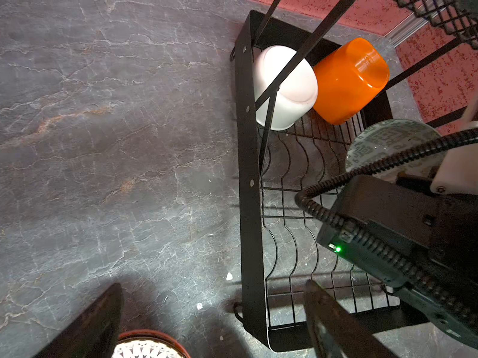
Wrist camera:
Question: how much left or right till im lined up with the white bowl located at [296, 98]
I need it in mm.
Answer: Close to 116 mm right.

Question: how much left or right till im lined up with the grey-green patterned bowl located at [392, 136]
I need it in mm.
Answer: Close to 280 mm right.

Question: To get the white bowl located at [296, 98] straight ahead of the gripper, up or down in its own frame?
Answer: You'd move up.

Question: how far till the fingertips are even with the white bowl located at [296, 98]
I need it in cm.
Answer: Roughly 22.6 cm.

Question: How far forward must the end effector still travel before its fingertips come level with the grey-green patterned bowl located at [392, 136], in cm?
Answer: Looks like 24.1 cm.

